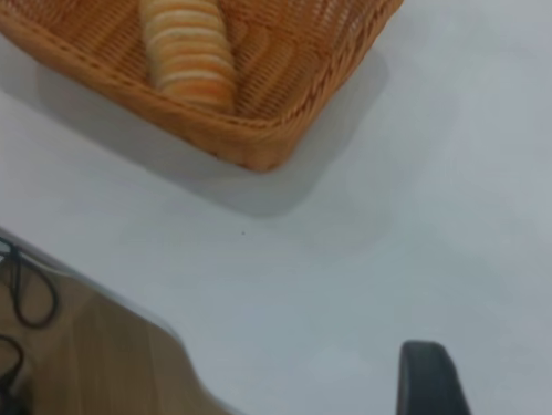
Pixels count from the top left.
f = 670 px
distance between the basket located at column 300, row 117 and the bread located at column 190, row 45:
0.125 m
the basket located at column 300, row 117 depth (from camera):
0.421 m
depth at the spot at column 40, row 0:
0.561 m
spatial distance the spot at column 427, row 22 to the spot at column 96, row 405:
1.002 m
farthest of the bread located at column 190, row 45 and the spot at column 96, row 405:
the spot at column 96, row 405
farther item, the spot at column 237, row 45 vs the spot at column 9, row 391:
the spot at column 9, row 391
